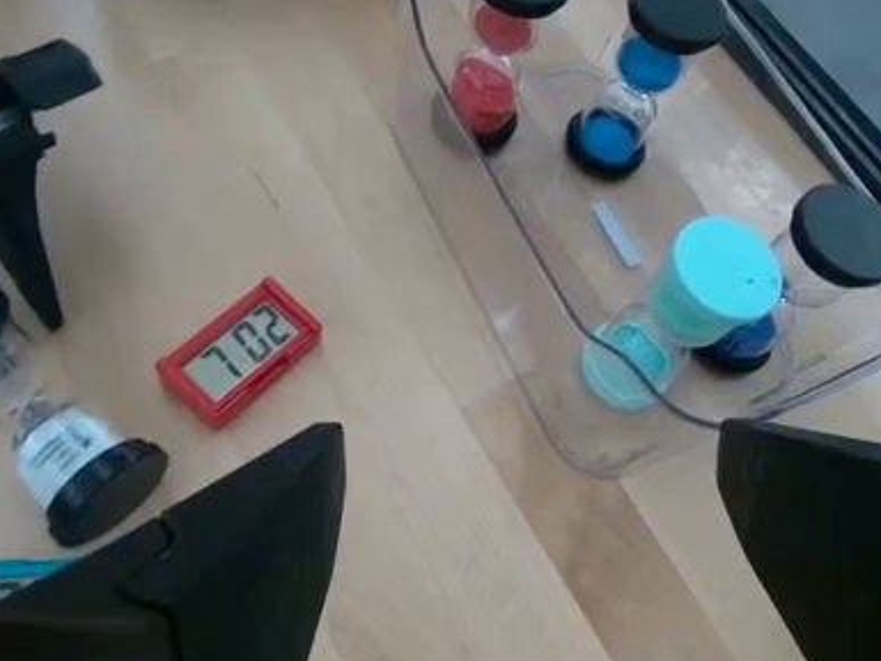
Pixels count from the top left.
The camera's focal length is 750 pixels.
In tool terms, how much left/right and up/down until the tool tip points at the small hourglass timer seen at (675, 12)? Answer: Just 7.9 cm right and 7.2 cm up.
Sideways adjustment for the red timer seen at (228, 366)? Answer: 11.3 cm left, approximately.
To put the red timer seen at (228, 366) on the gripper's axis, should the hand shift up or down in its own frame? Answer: You'd move down.
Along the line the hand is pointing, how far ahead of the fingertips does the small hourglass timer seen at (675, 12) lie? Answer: 26.4 cm from the fingertips.
